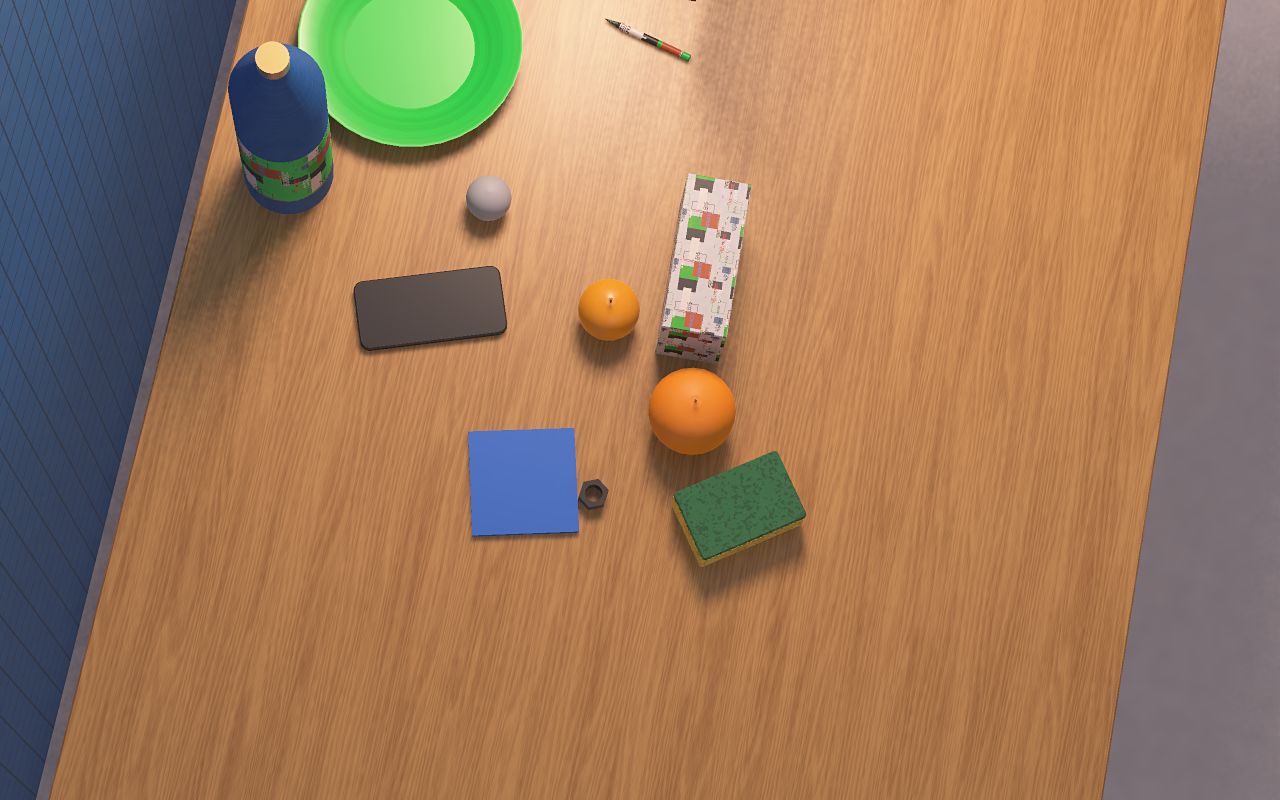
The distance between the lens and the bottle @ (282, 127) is 8.7 ft.
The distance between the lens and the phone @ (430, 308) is 9.4 ft.
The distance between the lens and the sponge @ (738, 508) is 9.2 ft.
